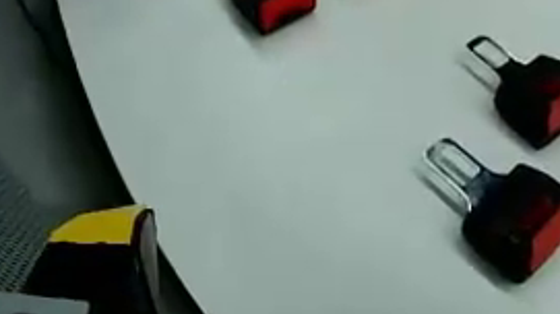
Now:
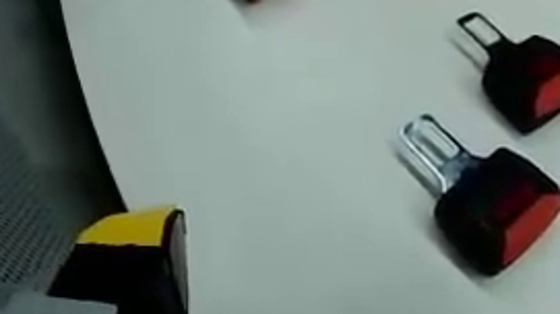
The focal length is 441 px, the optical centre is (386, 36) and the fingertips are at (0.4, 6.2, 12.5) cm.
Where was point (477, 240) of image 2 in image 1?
[506, 252]
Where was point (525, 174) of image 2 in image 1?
[544, 187]
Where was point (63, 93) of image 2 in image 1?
[76, 130]
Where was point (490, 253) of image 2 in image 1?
[518, 262]
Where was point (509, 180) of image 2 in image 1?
[530, 194]
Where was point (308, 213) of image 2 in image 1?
[340, 239]
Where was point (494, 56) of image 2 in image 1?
[505, 78]
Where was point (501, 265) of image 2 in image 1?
[528, 272]
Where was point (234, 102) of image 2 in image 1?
[255, 136]
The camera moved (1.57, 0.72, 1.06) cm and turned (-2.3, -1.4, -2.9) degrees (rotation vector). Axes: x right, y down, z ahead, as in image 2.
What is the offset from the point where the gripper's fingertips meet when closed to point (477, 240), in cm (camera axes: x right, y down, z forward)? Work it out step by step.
Match in image 1: (506, 252)
Lens distortion: too large to triangulate
Depth ≈ 18.4 cm
Right of the camera ≈ 4.2 cm
Down from the camera ≈ 9.4 cm
From the fingertips = (right, down, depth) - fingertips = (4.2, 9.4, 18.4) - (0.4, 6.2, 12.5) = (3.8, 3.2, 5.9) cm
Between the fingers? no
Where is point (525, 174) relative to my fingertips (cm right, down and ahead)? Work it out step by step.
Match in image 1: (544, 187)
Lens distortion: too large to triangulate
Depth ≈ 19.8 cm
Right of the camera ≈ 6.7 cm
Down from the camera ≈ 6.6 cm
From the fingertips = (right, down, depth) - fingertips = (6.7, 6.6, 19.8) - (0.4, 6.2, 12.5) = (6.3, 0.4, 7.3) cm
Between the fingers? no
